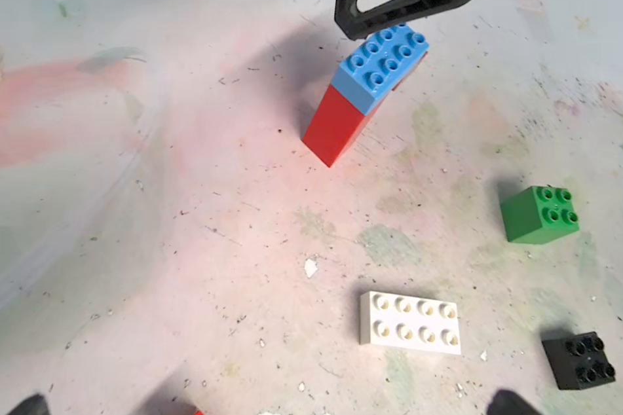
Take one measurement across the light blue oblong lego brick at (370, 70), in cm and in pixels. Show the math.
Real size ≈ 6.6 cm
Edges: (345, 97), (412, 29)
Apparent size = √((412 - 345)² + (97 - 29)²) = 95 px
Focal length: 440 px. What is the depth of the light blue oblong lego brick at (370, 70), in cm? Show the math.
Depth = focal length · real size / apparent size = 440 · 6.6 / 95 = 30.6 cm
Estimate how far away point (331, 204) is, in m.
0.339
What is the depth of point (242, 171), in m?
0.337
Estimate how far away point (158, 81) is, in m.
0.357
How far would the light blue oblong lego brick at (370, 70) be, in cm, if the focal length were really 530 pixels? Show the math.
Depth = focal length · real size / apparent size = 530 · 6.6 / 95 = 36.8 cm
